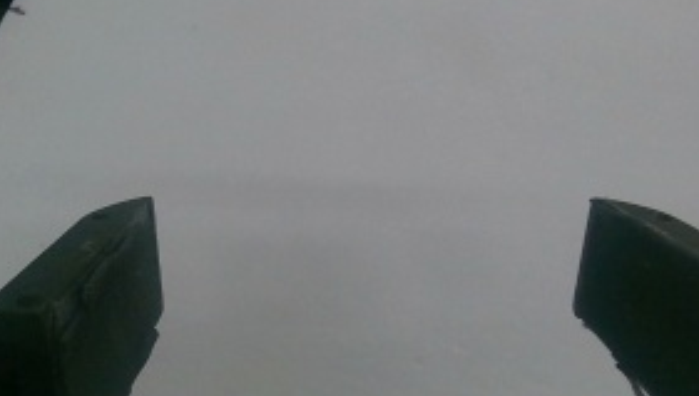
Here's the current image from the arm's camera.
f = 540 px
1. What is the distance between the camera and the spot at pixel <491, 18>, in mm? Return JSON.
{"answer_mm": 271}
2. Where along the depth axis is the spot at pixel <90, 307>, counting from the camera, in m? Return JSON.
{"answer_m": 0.068}
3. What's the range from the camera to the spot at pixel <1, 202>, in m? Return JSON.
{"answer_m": 0.168}
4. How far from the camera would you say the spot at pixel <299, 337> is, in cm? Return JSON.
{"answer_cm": 15.2}
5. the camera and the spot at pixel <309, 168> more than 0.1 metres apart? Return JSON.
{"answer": true}
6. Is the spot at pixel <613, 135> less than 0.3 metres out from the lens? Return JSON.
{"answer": true}
